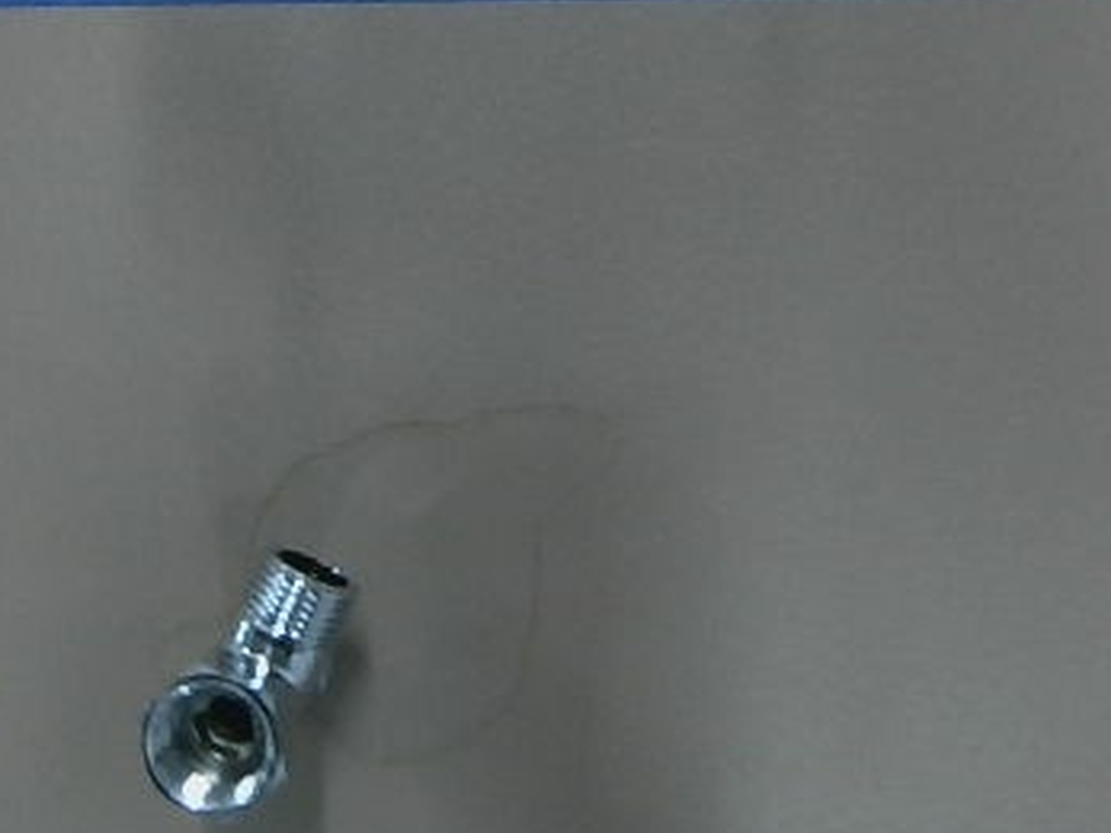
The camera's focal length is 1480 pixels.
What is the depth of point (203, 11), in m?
0.318
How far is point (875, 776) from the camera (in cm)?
30.1
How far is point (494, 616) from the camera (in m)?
0.309
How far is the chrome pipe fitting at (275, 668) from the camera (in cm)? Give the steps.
True size: about 5.1 cm
Endpoints: (170, 800), (348, 577)
Apparent size = sqrt((348 - 170)^2 + (800 - 577)^2) = 285 px
Distance from the camera = focal length * true size / apparent size = 1480 * 5.1 / 285 = 26.5 cm
